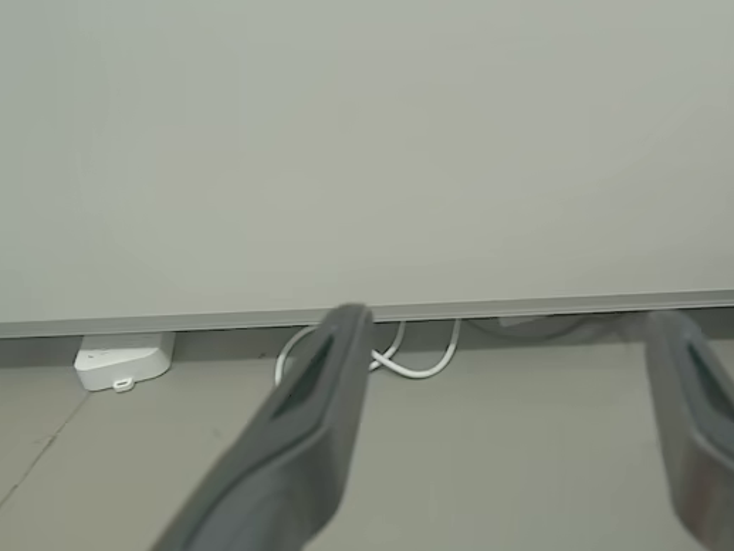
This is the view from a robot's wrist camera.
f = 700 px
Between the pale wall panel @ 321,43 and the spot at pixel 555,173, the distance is 21.9 centimeters.
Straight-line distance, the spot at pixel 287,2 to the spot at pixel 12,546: 52.5 centimeters.
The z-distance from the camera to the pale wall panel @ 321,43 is 57.2 centimeters.
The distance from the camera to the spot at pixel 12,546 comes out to 67.2 centimeters.
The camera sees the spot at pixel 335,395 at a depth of 8.9 centimeters.
